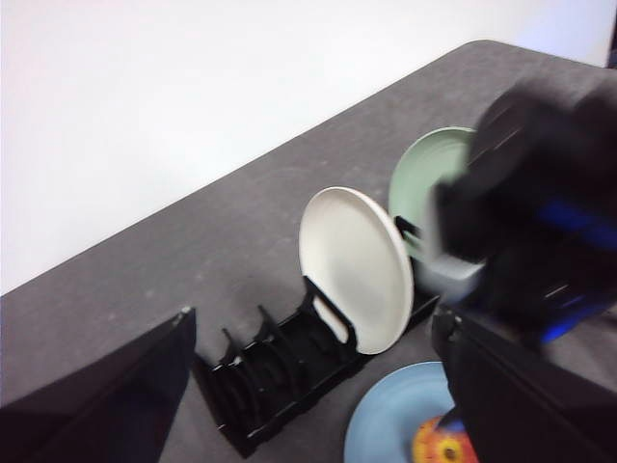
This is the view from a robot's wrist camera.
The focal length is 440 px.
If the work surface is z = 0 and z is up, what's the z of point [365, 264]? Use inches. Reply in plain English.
It's 4 inches up.
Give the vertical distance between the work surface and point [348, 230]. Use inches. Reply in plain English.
It's 5 inches up.
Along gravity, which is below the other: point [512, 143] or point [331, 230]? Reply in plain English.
Point [331, 230] is lower.
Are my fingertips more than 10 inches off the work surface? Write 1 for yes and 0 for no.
1
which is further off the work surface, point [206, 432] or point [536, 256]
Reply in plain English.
It's point [536, 256].
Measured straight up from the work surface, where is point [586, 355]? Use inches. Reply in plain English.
It's 0 inches up.
